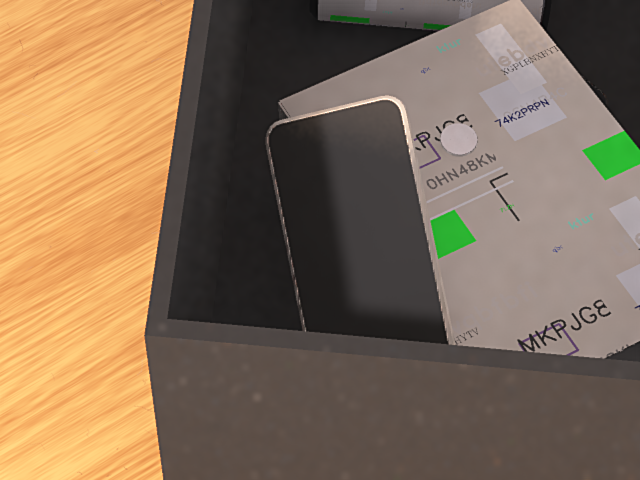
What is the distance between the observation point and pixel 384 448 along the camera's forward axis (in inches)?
33.37

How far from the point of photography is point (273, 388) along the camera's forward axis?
80.1 centimetres

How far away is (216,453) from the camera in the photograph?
87.0 centimetres

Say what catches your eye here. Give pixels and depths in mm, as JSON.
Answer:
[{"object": "book", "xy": [520, 188], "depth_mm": 961}, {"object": "phone", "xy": [358, 223], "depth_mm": 910}]

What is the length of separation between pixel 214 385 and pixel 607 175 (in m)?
0.27

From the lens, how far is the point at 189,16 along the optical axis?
3.637 ft

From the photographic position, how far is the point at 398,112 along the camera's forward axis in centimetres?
90.6

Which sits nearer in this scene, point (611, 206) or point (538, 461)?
point (538, 461)

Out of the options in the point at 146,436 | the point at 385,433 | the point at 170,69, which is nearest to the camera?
the point at 385,433

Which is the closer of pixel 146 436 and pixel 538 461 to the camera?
pixel 538 461

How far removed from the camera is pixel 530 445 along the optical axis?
83.0cm

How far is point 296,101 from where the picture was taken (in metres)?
1.00

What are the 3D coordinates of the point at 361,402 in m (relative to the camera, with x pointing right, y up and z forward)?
(0.018, -0.069, 0.806)

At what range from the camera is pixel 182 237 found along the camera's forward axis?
80.5 cm

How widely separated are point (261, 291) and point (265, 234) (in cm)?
3.5

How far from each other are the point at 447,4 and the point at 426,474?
1.000ft

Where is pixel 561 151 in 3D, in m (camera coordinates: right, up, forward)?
(0.123, 0.045, 0.973)

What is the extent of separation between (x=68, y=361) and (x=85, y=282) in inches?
1.85
